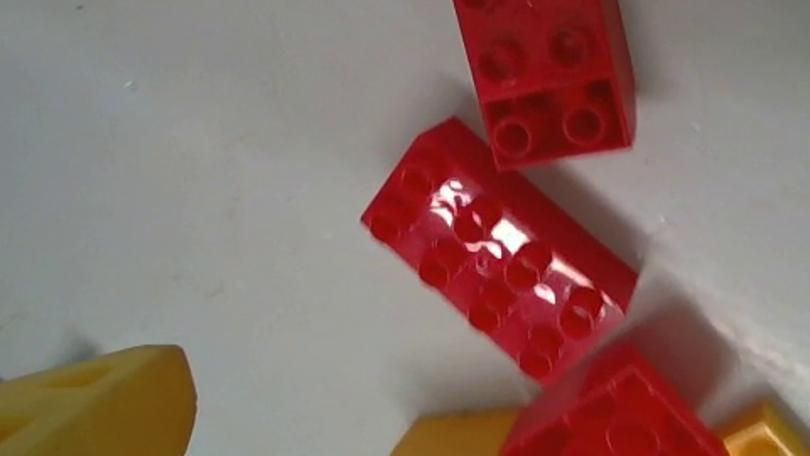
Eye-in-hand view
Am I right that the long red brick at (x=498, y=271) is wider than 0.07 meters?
No.

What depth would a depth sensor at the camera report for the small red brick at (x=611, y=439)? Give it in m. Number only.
0.156

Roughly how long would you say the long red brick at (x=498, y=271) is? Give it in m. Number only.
0.061

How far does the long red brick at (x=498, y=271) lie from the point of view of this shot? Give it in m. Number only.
0.157

